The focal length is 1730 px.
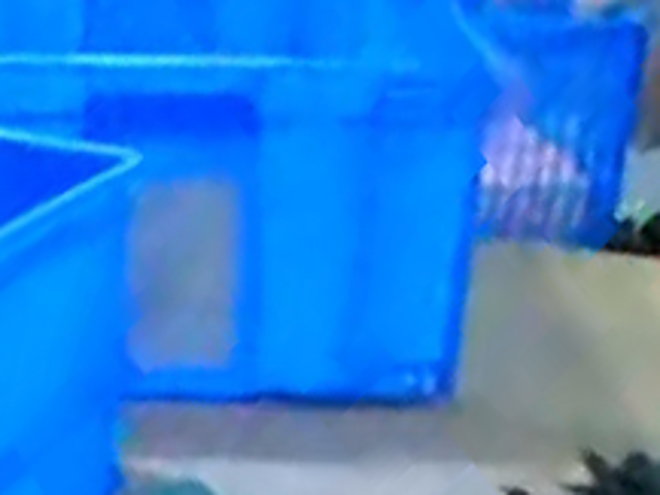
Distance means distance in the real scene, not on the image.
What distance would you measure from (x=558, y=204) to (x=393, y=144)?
1.70m

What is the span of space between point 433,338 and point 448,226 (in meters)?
0.08

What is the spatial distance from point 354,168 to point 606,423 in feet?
1.01

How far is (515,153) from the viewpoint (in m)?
2.92

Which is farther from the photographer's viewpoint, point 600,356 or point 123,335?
point 600,356

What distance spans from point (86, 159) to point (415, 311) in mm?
271

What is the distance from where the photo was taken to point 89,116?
1075mm

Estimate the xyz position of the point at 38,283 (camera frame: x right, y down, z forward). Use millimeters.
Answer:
(-160, 20, 943)

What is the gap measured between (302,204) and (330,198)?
0.058ft

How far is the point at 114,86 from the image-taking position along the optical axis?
106.6 cm

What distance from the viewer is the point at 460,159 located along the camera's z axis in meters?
1.13

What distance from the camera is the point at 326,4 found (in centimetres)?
152.9

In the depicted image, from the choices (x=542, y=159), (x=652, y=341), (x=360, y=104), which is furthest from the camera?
(x=542, y=159)

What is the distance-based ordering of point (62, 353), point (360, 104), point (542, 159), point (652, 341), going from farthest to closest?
1. point (542, 159)
2. point (652, 341)
3. point (360, 104)
4. point (62, 353)

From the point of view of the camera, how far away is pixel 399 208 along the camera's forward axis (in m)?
1.12

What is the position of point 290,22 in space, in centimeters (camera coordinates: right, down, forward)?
(-3.5, -19.6, 153.2)

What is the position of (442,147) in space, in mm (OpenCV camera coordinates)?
(70, -63, 1113)

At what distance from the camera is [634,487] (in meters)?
1.07

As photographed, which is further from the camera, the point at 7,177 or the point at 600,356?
the point at 600,356

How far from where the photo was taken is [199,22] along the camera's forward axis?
5.083 ft

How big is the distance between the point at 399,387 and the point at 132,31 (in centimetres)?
53.1

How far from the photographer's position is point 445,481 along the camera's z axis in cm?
107.3
